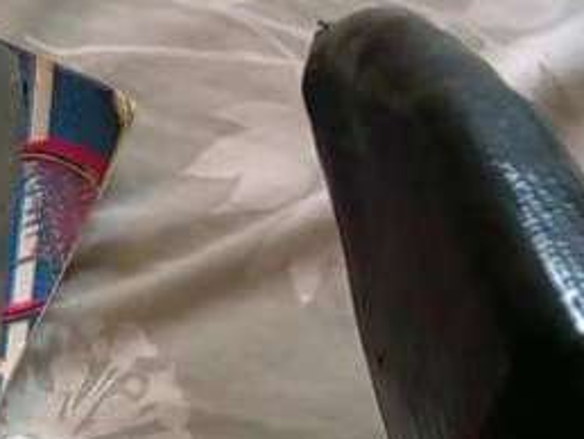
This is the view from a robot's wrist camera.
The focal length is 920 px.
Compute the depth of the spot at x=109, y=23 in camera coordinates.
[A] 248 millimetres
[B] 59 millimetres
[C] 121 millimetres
[A]
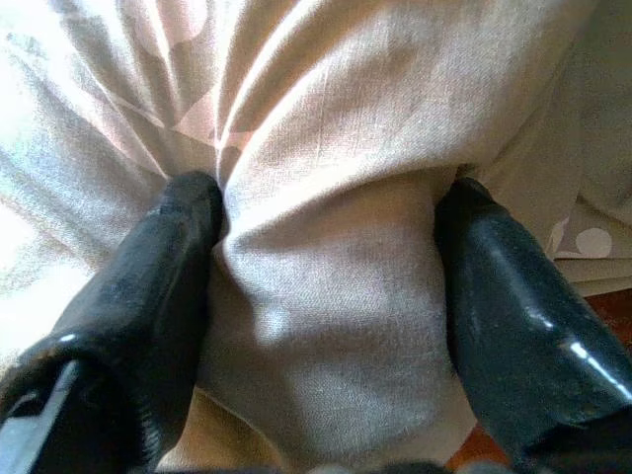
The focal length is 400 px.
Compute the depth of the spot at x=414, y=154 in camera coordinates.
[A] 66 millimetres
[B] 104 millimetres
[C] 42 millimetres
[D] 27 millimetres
[A]
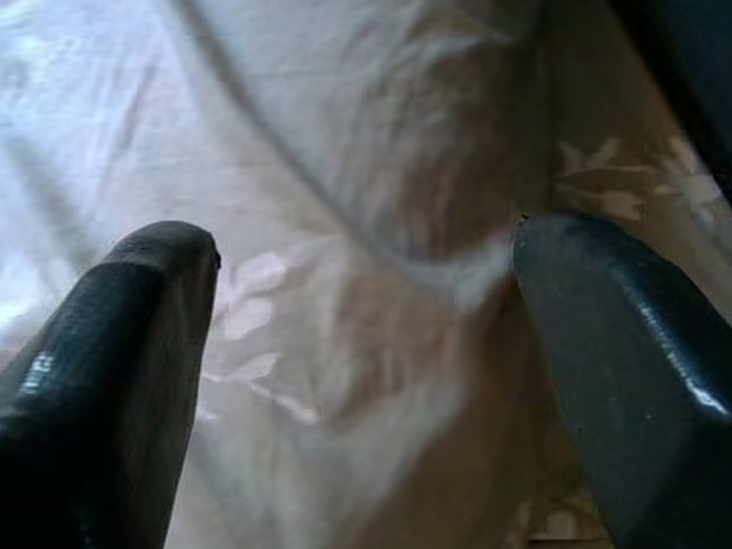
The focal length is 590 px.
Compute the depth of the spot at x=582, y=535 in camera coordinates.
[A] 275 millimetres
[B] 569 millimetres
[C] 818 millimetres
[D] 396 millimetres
[A]
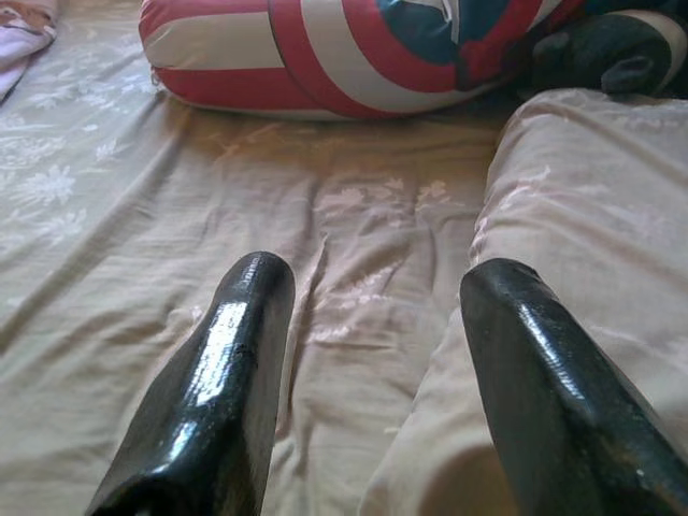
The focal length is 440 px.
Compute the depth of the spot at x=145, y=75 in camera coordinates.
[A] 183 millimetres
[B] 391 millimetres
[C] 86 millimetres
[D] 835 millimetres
[D]
